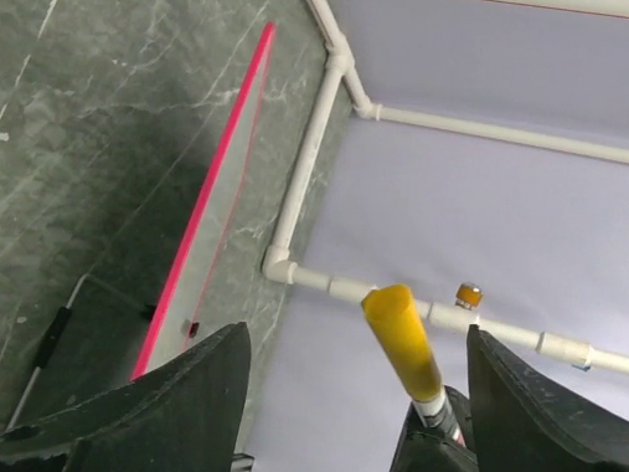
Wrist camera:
The marker at 390,309 sits 2.5 centimetres from the gripper's fingertips.
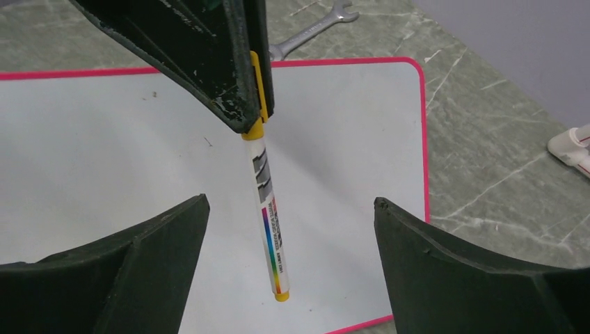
The marker at 252,137 sits 3.7 centimetres from the gripper's fingertips.
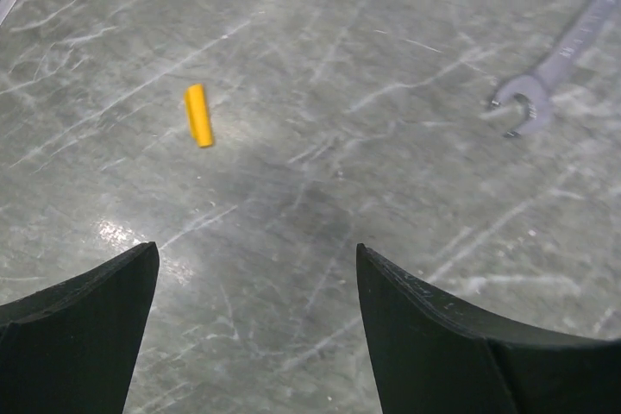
The small yellow marker cap at 200,124 sits 14.2 centimetres from the gripper's fingertips.
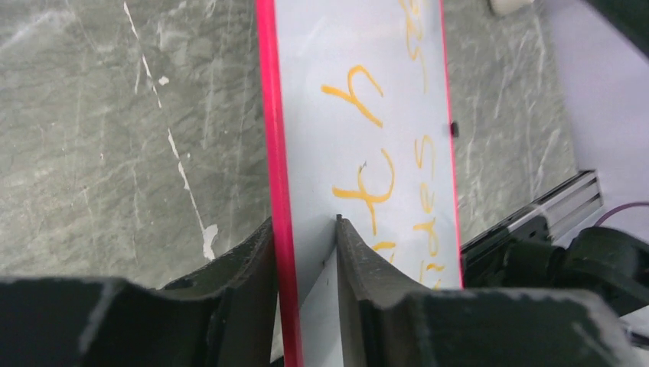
The whiteboard at 361,118 sits 6.6 centimetres from the gripper's fingertips.
